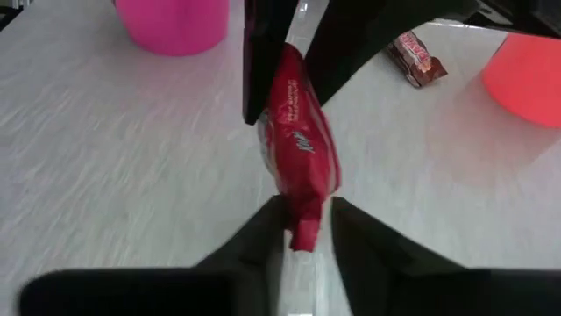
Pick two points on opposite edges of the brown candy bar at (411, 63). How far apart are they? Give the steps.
True span ≈ 3.2 cm
Edge pixels: (403, 70), (427, 51)
Apparent span = sqrt((427 - 403)^2 + (70 - 51)^2) = 31 px
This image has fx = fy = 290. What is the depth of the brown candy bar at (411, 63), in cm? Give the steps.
Depth = focal length * true span / apparent span = 290 * 3.2 / 31 = 29.9 cm
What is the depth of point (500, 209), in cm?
24.1
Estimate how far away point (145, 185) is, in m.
0.220
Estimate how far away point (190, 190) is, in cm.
22.1
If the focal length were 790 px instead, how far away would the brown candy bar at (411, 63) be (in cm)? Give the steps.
Depth = focal length * true span / apparent span = 790 * 3.2 / 31 = 81.5 cm
